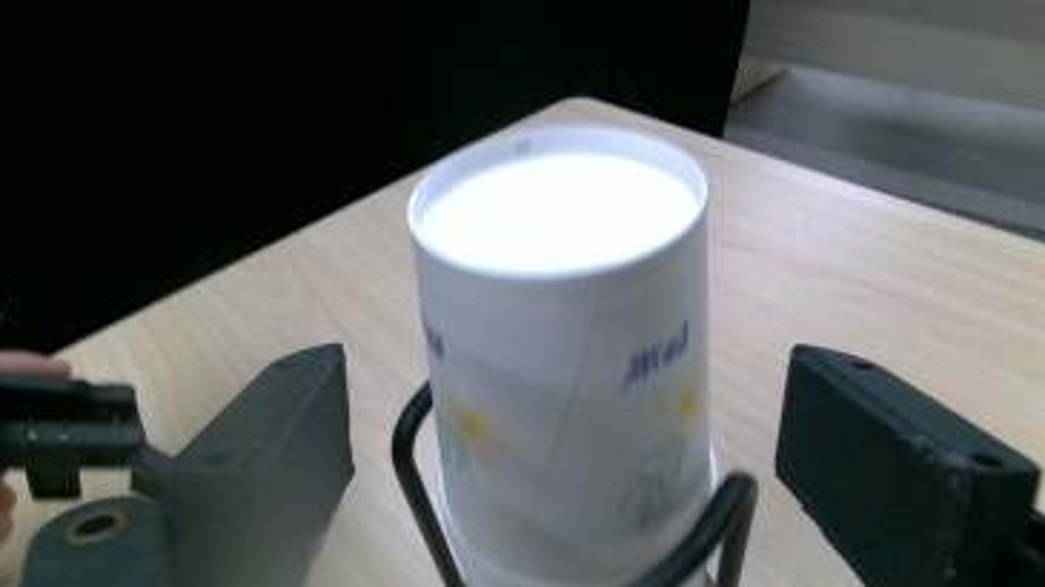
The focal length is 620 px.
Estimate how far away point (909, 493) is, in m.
0.072
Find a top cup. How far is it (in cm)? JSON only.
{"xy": [562, 330], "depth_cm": 10.4}
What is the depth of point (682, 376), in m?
0.119
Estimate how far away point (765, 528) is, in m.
0.264
